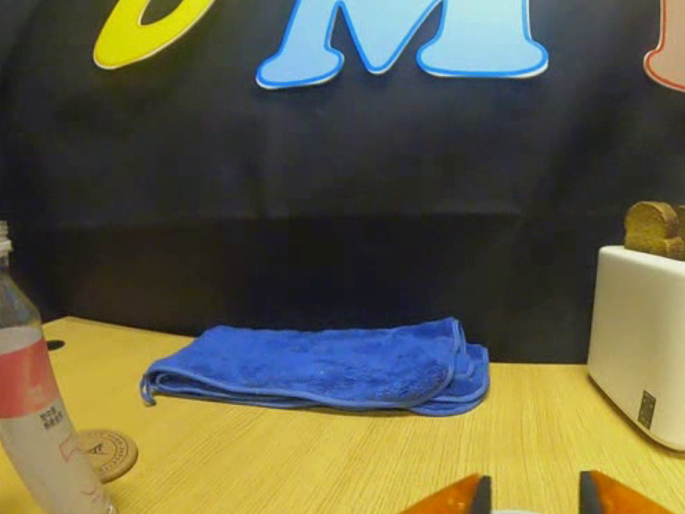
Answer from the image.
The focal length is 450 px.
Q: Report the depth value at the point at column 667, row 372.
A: 23.6 cm
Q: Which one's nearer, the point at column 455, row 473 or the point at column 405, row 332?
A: the point at column 455, row 473
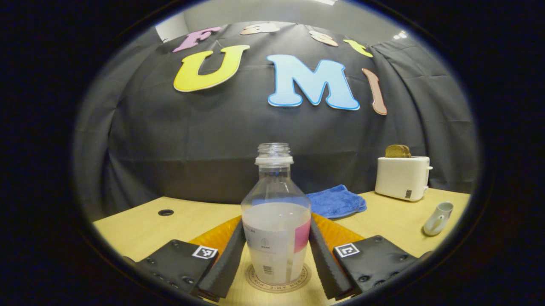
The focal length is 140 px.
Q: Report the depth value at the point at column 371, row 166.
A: 48.5 cm
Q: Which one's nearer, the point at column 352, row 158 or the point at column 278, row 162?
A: the point at column 278, row 162
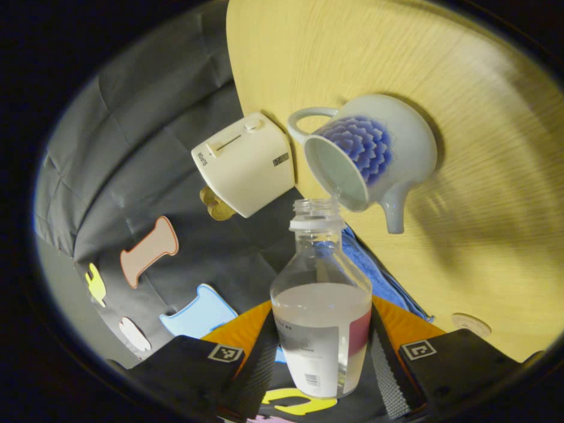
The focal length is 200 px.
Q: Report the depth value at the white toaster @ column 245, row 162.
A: 31.5 cm
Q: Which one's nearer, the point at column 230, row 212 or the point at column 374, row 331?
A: the point at column 374, row 331
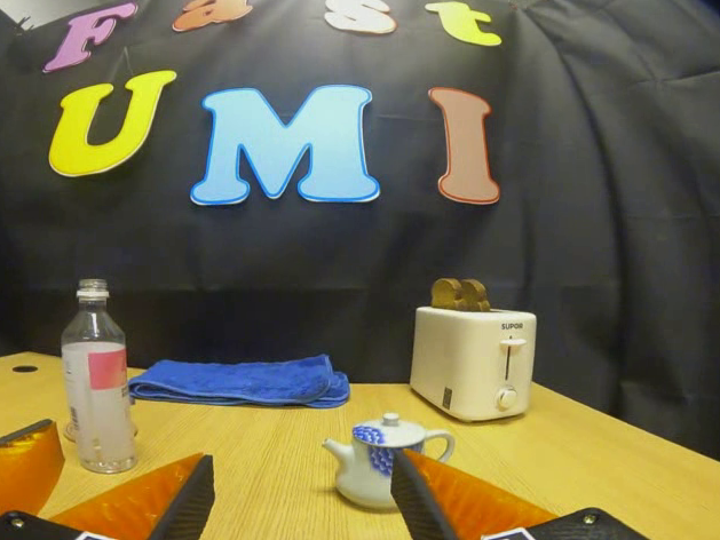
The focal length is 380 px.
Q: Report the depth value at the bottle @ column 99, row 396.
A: 22.6 cm
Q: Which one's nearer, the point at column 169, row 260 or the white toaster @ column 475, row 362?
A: the white toaster @ column 475, row 362
